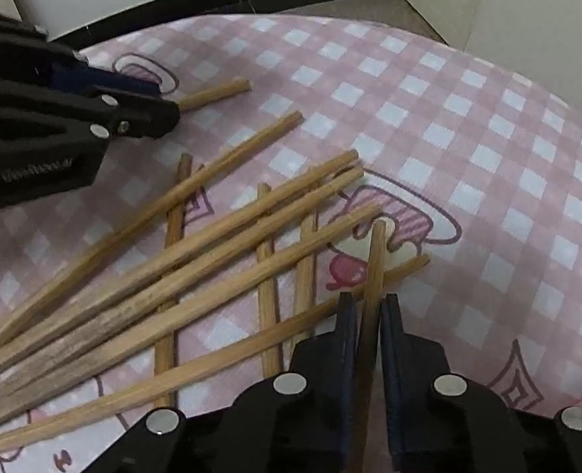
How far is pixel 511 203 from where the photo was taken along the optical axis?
0.15 metres

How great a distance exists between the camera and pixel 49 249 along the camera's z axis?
151 mm

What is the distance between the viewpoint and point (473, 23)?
39.4cm

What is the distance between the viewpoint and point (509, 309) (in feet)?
0.42

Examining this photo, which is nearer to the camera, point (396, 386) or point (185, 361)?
point (396, 386)

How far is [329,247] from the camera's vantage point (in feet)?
0.48

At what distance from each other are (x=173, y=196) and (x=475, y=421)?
129 millimetres

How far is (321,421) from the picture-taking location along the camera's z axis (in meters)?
0.07

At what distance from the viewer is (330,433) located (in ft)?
0.23

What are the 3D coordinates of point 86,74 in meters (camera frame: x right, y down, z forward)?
(-0.086, -0.063, 0.146)

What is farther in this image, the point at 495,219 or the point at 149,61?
the point at 149,61

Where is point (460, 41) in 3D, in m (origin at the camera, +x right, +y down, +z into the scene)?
(0.200, -0.237, 0.431)

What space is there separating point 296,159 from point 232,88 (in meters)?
0.05

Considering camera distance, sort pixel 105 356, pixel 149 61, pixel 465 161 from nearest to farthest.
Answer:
pixel 105 356 → pixel 465 161 → pixel 149 61

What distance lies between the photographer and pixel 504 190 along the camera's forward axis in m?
0.15

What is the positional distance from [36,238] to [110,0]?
1.36m

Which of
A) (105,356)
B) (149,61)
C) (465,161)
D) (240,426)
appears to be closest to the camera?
(240,426)

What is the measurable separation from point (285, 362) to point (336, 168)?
7.5cm

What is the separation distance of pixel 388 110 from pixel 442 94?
0.097 feet

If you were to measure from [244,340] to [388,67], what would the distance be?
5.61 inches

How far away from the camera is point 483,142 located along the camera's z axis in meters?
0.16

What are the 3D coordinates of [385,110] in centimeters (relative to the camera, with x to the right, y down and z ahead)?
(4.1, -5.6, 17.3)

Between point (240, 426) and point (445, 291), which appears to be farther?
point (445, 291)
